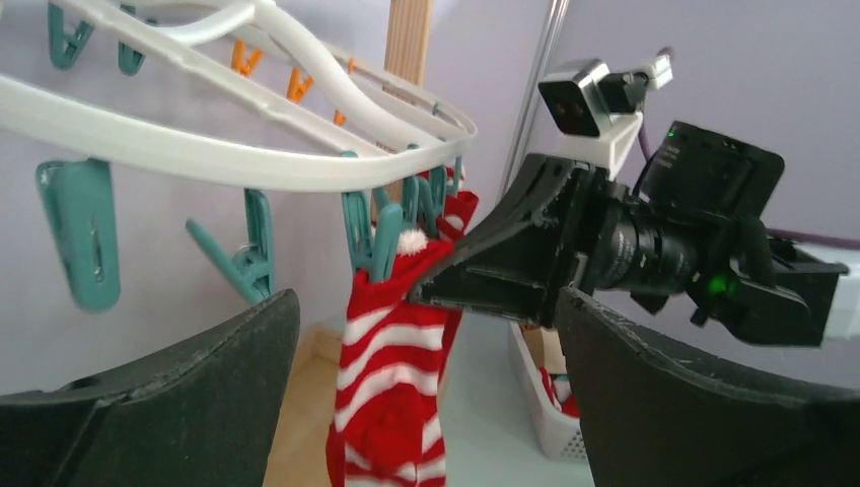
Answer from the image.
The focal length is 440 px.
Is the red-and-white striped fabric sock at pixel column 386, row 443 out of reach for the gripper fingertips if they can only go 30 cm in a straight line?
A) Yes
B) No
B) No
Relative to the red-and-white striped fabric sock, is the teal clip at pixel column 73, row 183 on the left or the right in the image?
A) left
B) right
A) left
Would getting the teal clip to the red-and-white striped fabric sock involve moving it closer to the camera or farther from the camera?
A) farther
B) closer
A) farther
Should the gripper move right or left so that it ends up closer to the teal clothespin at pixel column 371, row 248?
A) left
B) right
A) left
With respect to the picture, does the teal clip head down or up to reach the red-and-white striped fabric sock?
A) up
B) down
B) down
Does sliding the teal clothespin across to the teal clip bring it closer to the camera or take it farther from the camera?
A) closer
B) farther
A) closer
